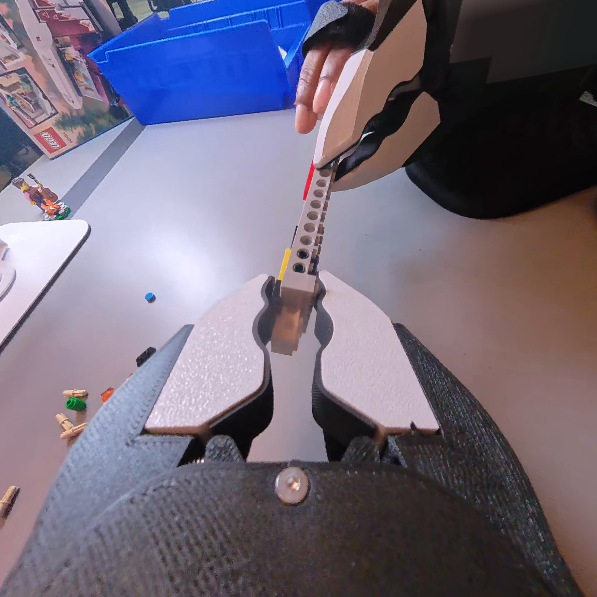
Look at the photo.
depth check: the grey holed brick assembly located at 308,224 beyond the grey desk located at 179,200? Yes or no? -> No
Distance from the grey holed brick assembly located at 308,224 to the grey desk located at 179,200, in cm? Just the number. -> 26.0
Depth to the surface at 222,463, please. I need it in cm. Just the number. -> 5.3
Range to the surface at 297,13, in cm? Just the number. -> 46.1
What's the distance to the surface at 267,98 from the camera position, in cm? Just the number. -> 40.3
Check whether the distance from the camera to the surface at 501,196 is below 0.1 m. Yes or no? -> No
